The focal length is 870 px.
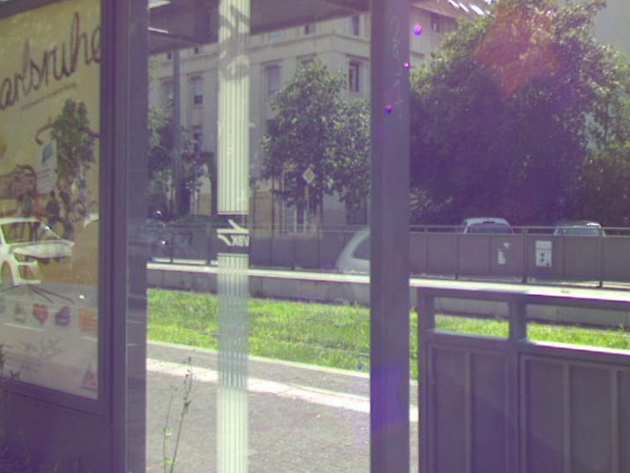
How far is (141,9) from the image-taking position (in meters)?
3.63

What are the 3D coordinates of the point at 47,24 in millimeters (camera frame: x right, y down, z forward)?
(-1199, -927, 3915)

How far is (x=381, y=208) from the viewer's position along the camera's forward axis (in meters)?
2.63

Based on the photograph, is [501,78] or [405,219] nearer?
[405,219]

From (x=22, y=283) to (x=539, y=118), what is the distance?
624 inches

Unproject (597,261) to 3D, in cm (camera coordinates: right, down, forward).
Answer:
(463, 40, 1417)

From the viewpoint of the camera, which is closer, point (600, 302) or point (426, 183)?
point (600, 302)

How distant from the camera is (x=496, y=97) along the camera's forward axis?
2773 centimetres

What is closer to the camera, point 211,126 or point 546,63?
point 211,126

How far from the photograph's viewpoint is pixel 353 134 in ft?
8.37

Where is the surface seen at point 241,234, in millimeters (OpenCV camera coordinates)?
(-258, -9, 3105)

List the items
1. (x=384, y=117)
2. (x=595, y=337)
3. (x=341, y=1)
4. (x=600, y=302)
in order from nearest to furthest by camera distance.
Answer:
(x=384, y=117) < (x=341, y=1) < (x=595, y=337) < (x=600, y=302)

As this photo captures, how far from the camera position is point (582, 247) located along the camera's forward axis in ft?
47.2

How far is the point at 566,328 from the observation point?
10.9 metres

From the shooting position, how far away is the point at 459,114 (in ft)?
90.9

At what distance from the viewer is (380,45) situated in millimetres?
2642

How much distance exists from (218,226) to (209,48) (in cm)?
62

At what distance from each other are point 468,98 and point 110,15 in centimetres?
2450

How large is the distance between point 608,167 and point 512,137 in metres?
3.05

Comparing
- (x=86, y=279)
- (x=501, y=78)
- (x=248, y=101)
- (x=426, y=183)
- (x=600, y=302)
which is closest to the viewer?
(x=248, y=101)

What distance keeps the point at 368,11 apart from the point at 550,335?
27.0 feet

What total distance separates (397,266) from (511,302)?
472cm

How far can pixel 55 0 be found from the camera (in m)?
3.89
